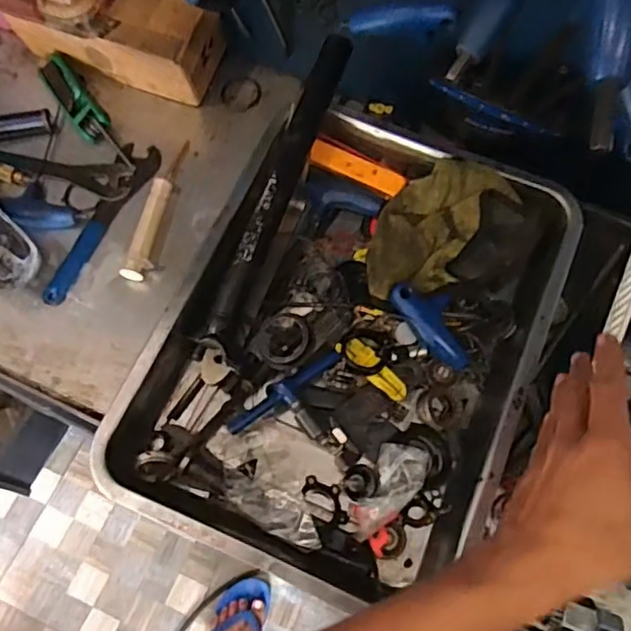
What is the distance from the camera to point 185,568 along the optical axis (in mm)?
1304

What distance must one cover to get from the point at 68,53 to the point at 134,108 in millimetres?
91

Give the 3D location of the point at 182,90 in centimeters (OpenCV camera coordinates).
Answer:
(-13.7, -23.1, 64.6)

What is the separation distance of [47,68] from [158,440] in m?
0.434

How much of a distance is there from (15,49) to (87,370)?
1.303 ft

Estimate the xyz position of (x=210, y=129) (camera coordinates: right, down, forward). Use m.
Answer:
(-0.114, -0.202, 0.682)

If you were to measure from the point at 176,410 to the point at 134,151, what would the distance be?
30.1 centimetres

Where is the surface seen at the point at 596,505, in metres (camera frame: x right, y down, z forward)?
(0.157, 0.106, 0.351)

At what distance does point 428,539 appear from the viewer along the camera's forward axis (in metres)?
0.491

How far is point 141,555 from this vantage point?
4.329ft

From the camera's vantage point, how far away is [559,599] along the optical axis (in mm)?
339

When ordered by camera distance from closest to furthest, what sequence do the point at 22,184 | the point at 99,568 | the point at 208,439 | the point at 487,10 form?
the point at 487,10, the point at 208,439, the point at 22,184, the point at 99,568

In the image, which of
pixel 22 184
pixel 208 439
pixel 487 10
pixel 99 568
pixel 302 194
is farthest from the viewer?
pixel 99 568

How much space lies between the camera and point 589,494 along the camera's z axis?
0.356 meters

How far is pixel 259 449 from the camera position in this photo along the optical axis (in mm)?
504

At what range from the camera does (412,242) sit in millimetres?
540

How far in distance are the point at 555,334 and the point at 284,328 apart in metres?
0.260

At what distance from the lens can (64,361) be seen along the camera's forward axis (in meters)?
0.597

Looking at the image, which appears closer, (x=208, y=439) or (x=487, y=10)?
(x=487, y=10)

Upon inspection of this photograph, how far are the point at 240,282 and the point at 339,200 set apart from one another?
128 mm

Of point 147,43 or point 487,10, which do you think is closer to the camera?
point 487,10

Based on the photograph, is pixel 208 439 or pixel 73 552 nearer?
pixel 208 439

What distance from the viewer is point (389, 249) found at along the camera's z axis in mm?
538
